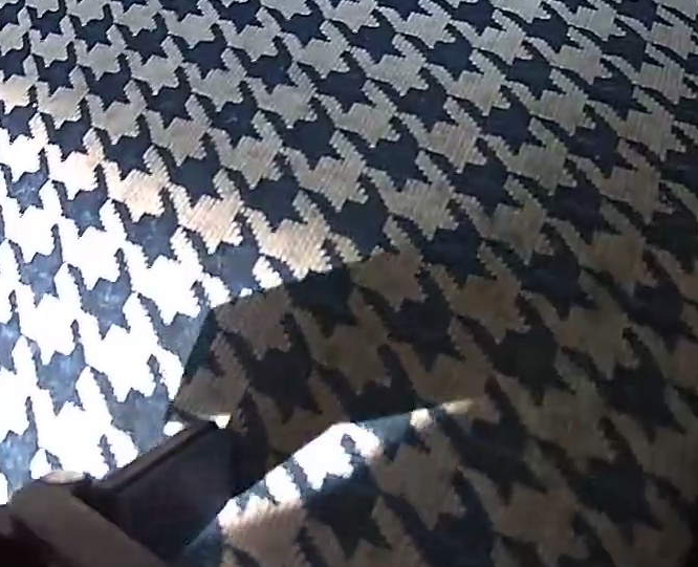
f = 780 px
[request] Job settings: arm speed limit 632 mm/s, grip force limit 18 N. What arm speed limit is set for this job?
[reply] The arm speed limit is 632 mm/s.
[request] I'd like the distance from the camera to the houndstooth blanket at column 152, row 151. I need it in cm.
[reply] About 21.2 centimetres
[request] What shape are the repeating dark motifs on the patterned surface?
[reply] Jagged, broken-check shapes with pointed corners
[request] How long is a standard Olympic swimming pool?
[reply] A standard Olympic swimming pool is 50 metres long.
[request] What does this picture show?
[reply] It shows a dark and light houndstooth surface, partly lit by bright light, with a dark gripper-like part at the lower left.
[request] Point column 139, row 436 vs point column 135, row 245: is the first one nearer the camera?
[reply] Yes
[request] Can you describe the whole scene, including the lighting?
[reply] A houndstooth-patterned surface in dark and pale tones fills the view. Strong light washes out the left side, while a sharp-edged shadow falls across the middle and lower part. A dark, blocky part, likely the gripper's, reaches in from the lower left corner.
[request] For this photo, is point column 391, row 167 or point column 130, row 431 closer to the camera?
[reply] Point column 130, row 431
